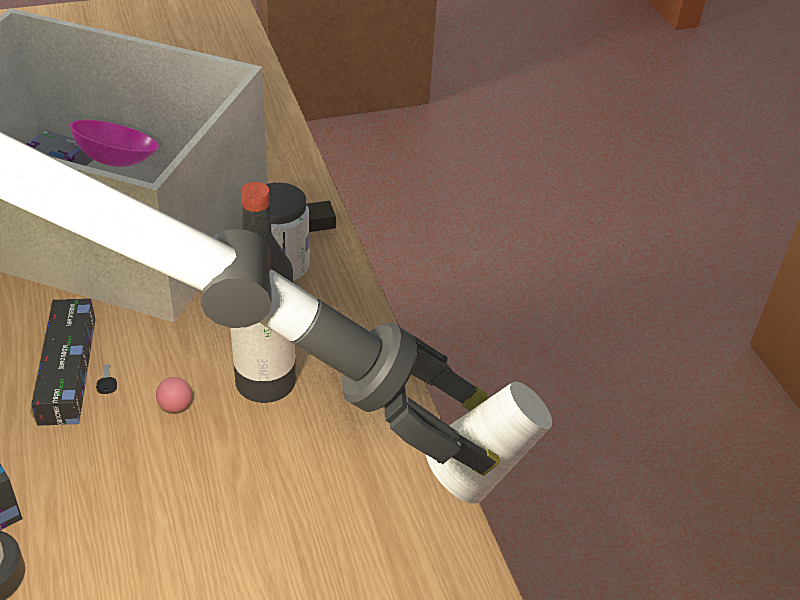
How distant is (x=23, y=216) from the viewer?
136.3 cm

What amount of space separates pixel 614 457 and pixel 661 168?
3.719 ft

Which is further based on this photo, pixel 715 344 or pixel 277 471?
pixel 715 344

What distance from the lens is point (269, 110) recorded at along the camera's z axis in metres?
1.773

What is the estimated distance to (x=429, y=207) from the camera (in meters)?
2.965

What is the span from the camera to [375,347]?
94.0 cm

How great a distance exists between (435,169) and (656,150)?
69.2 centimetres

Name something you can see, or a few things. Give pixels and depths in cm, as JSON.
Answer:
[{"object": "box", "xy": [64, 363], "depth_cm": 128.6}, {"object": "key", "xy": [106, 382], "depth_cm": 131.6}]

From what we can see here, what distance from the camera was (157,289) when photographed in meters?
1.369

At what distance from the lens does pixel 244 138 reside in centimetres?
146.6

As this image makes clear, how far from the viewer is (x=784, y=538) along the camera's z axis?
87.36 inches

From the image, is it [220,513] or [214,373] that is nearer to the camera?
[220,513]

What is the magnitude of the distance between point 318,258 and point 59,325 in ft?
1.214

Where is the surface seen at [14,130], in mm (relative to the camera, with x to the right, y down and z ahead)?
(-587, -258, 1613)

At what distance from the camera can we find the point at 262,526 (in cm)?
117.8

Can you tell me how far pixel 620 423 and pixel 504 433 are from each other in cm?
150.5

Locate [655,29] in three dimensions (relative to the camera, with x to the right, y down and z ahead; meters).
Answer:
(0.908, -0.961, 3.764)

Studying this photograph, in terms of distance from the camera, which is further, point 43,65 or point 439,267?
point 439,267
